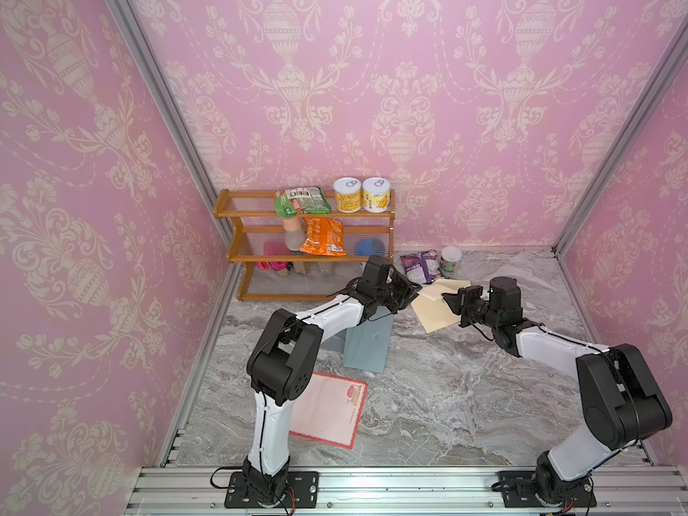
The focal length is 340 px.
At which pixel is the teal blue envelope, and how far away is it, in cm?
(366, 347), 97.7 cm
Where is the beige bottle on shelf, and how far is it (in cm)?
(295, 235), 98.6 cm
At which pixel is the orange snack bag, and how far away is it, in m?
(324, 236), 0.999 m
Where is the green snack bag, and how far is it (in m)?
(289, 204), 0.883 m
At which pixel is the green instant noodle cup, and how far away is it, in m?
(450, 255), 1.121 m
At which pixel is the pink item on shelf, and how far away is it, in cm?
(270, 248), 105.3 cm
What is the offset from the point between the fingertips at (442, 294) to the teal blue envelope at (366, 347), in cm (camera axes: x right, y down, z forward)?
-20.9, 15.5, 5.7
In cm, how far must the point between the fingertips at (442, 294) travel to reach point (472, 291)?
10.7
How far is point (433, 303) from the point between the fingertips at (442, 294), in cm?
14.9
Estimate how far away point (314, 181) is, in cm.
104.8
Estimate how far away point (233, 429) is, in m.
0.84
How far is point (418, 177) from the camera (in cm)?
103.4
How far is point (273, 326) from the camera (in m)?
0.56
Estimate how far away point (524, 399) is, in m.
0.89
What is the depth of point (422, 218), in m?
1.16
